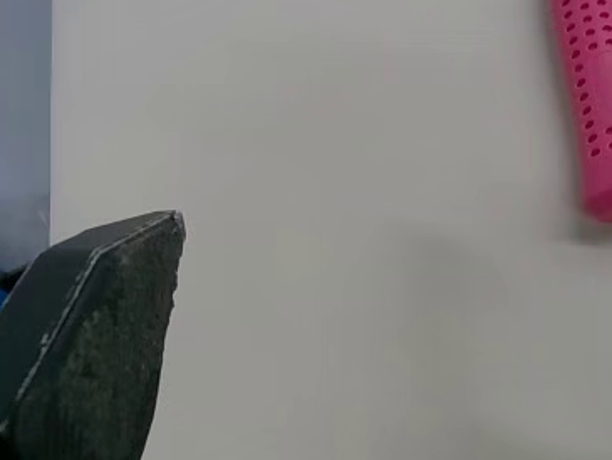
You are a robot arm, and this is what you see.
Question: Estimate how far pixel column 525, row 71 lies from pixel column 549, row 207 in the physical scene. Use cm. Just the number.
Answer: 5.3

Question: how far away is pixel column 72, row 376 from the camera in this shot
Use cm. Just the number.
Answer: 6.3

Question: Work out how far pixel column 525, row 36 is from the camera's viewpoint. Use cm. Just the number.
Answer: 21.3

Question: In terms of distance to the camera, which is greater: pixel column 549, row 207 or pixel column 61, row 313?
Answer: pixel column 549, row 207

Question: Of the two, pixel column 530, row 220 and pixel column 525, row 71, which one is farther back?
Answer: pixel column 525, row 71

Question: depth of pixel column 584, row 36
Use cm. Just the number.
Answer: 18.8

